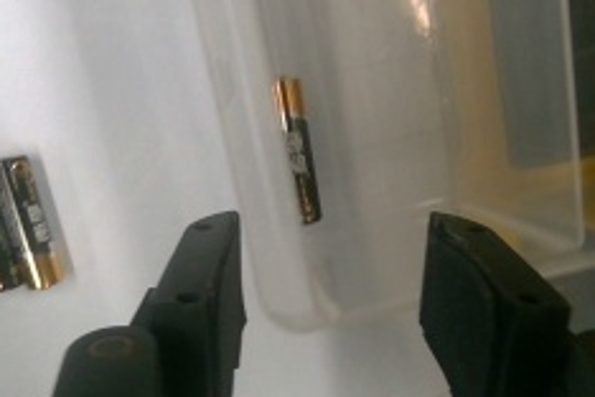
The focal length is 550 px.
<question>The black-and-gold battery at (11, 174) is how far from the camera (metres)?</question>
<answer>0.195 metres</answer>
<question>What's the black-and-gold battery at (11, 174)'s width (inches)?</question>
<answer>0.6 inches</answer>
